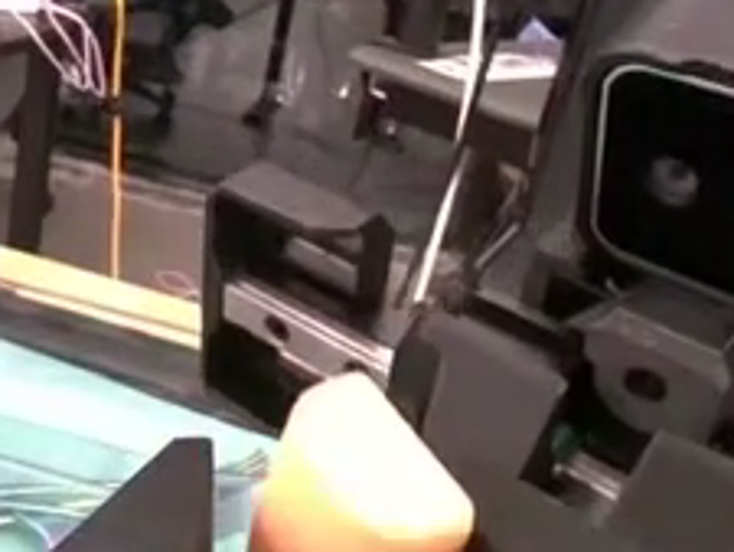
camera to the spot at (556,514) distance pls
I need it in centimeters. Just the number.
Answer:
8.8
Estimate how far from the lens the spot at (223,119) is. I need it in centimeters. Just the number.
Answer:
373.1
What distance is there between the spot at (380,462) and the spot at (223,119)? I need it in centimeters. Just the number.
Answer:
372.2
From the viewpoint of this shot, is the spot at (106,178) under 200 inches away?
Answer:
Yes
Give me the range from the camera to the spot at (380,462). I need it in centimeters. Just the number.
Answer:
9.0
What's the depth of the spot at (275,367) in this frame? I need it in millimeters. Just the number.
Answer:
228
